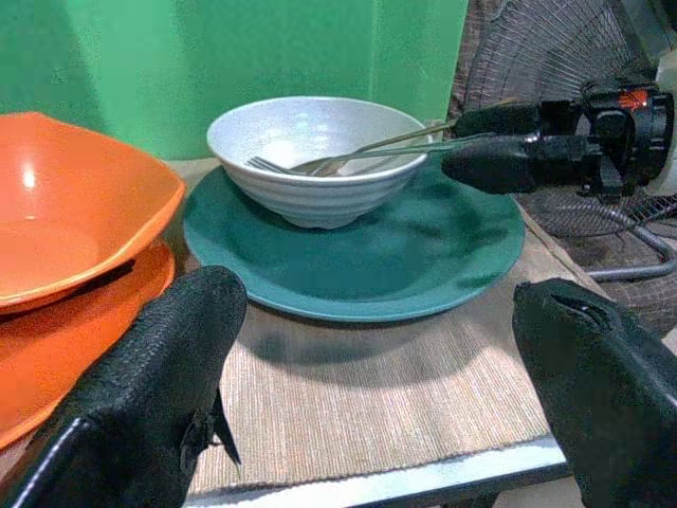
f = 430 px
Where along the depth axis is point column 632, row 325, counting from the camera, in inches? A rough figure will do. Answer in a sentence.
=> Seen from the camera, point column 632, row 325 lies at a depth of 3 inches.
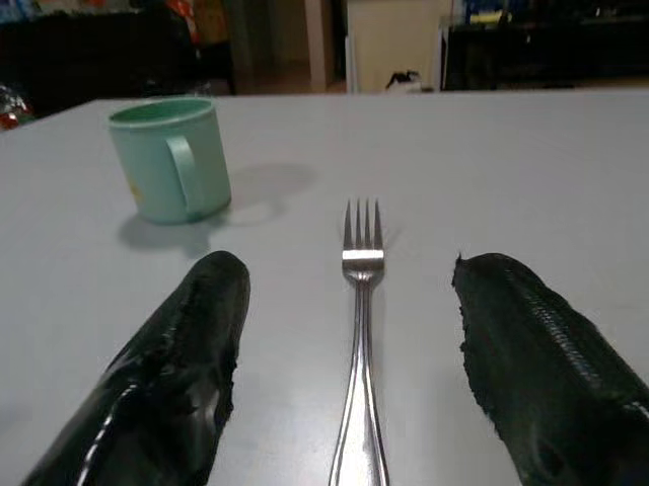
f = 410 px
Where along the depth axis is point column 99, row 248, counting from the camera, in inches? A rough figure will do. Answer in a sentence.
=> Seen from the camera, point column 99, row 248 lies at a depth of 11 inches.
